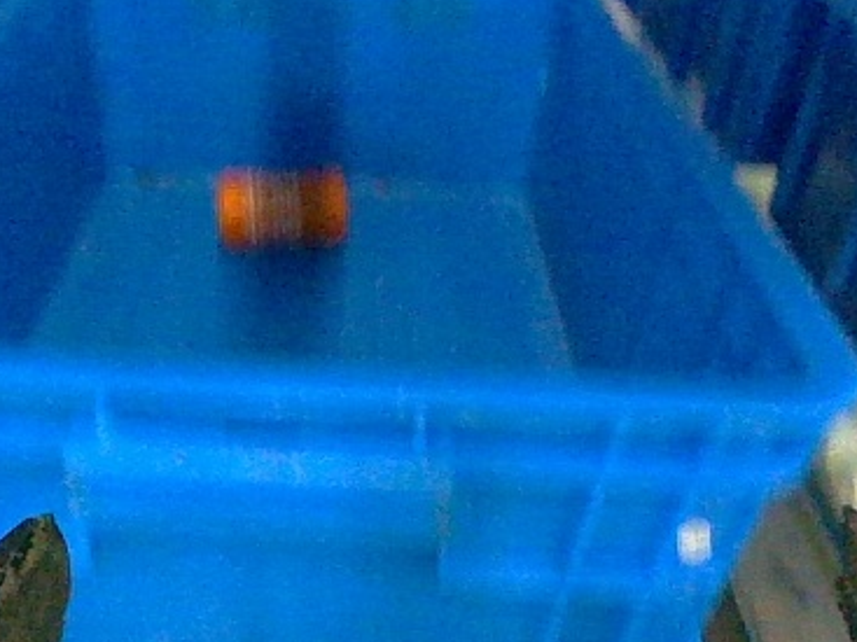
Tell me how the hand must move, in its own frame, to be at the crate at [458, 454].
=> right 0.026 meters, then down 0.072 meters, then forward 0.129 meters
